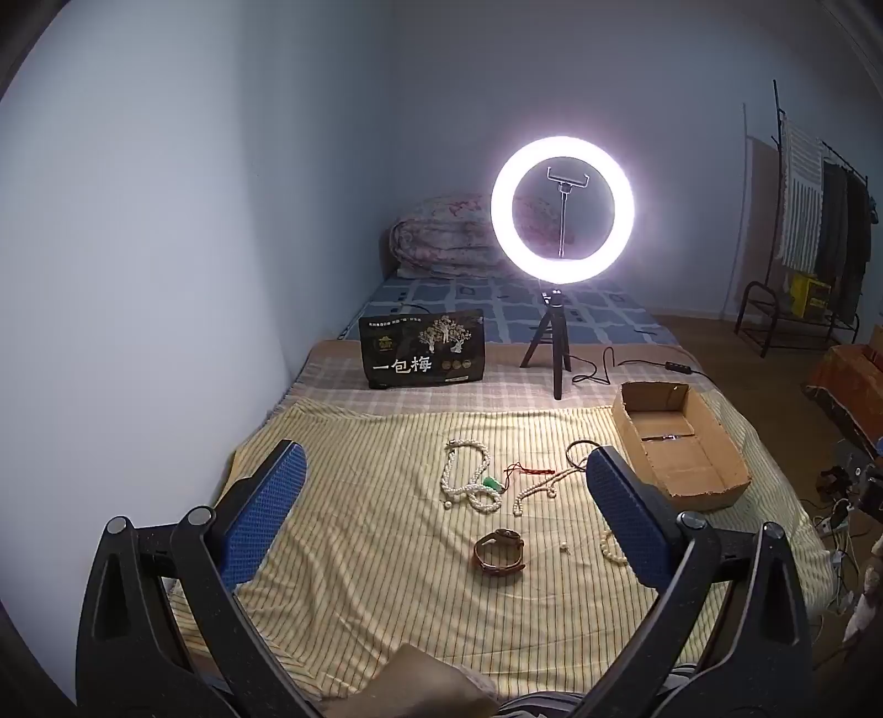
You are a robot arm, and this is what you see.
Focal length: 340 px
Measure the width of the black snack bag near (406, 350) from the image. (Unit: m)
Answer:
0.143 metres.
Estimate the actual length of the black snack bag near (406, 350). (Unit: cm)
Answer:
23.5 centimetres.
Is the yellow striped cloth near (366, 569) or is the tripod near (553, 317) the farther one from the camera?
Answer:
The tripod.
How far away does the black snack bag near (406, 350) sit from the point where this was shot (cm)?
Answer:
64.4 centimetres.
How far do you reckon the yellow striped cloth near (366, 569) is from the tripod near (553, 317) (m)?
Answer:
0.522 metres.
